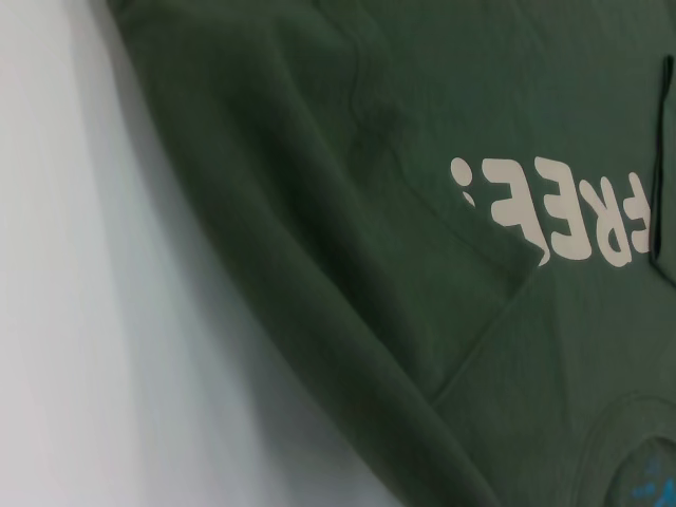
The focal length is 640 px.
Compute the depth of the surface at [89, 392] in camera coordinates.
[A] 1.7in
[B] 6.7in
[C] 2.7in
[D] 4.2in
[B] 6.7in
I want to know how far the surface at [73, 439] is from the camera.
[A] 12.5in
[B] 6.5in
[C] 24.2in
[B] 6.5in
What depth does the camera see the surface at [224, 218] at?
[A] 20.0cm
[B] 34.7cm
[A] 20.0cm
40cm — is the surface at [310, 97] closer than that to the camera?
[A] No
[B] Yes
[B] Yes
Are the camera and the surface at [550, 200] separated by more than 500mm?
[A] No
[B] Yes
[A] No
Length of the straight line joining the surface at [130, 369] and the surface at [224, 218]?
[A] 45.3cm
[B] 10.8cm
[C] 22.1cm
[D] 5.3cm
[D] 5.3cm
